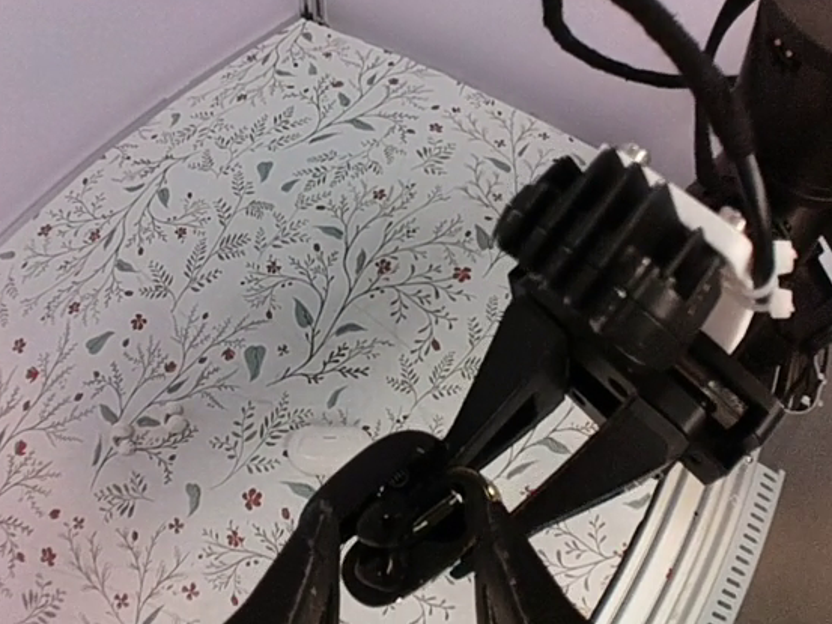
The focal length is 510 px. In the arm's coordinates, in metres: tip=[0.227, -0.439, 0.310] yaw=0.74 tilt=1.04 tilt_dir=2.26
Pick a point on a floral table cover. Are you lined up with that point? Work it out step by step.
Floral table cover: pixel (271, 265)
Where the gripper would land if lowered straight down: (396, 533)
Offset right in the image ≈ -0.107 m
Offset up in the image ≈ 0.258 m
Image right, in the arm's axes = (cos(yaw), sin(yaw)) = (cos(0.74), sin(0.74)) = (0.738, 0.674)
Image up, in the arm's axes = (-sin(yaw), cos(yaw)) = (-0.674, 0.738)
Move = offset right * image right + offset up * image up = -0.107 * (0.738, 0.674) + 0.258 * (-0.674, 0.738) = (-0.253, 0.118) m
Target = tip + move = (0.227, -0.439) + (-0.253, 0.118) = (-0.026, -0.321) m
Distance to move = sqrt((-0.253)^2 + 0.118^2) = 0.279 m
Lined up (within 0.02 m)? 0.279 >= 0.02, so no
